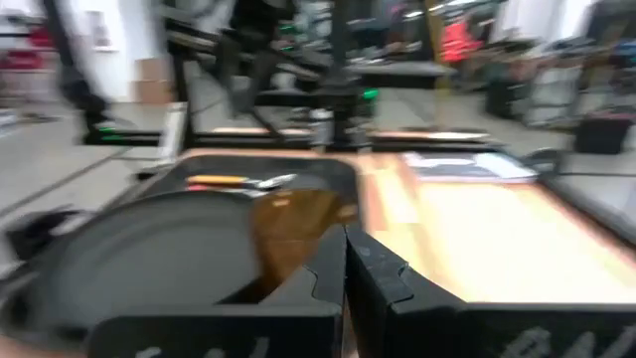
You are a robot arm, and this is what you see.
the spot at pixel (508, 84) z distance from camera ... 423.5 centimetres
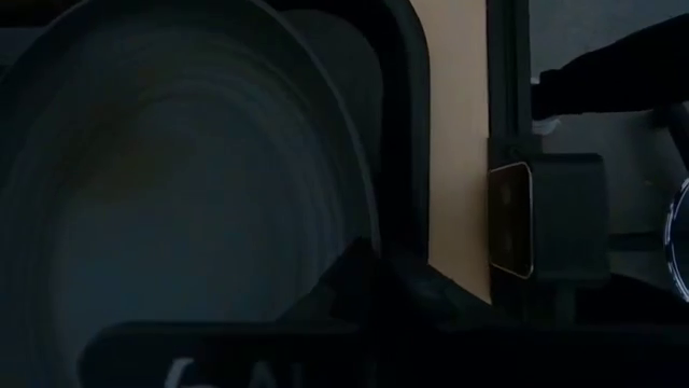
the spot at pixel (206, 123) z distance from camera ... 14.9 centimetres
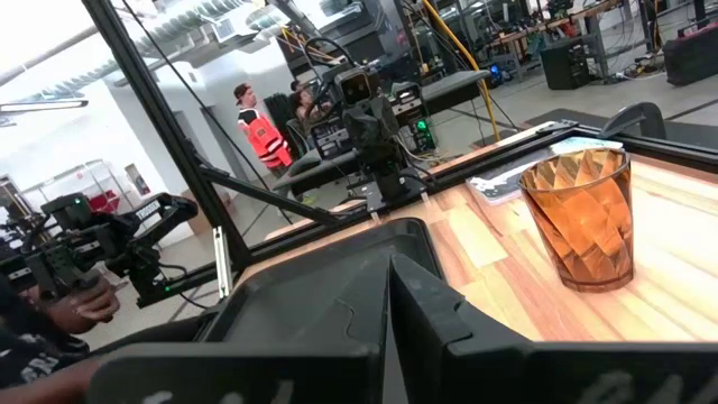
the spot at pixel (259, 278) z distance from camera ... 65.6 centimetres
